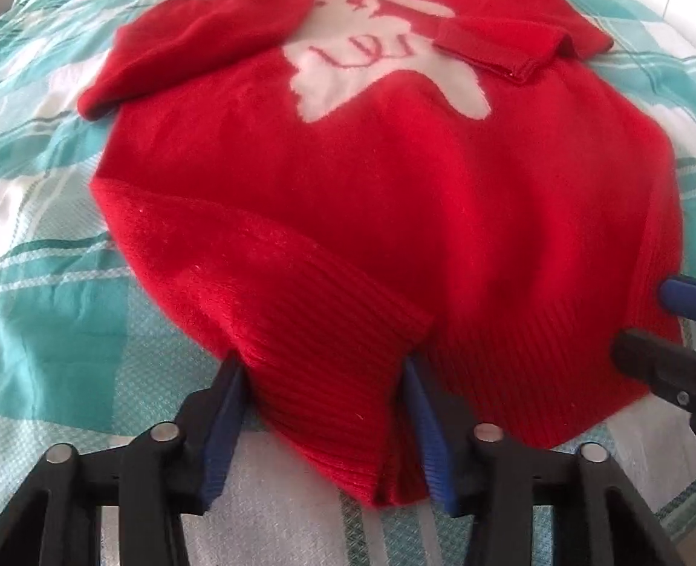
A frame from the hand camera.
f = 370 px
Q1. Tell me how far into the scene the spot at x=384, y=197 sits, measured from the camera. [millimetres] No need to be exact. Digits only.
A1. 144

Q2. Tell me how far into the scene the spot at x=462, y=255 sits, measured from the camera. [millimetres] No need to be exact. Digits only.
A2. 130

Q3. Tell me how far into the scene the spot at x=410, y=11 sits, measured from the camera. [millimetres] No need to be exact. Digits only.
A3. 249

